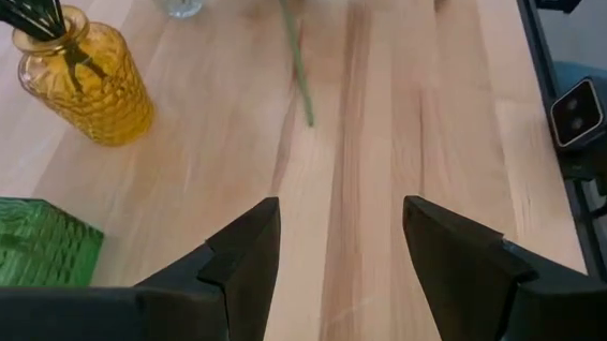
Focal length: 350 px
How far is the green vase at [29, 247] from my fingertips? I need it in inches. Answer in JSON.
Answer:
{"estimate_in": 7.2}
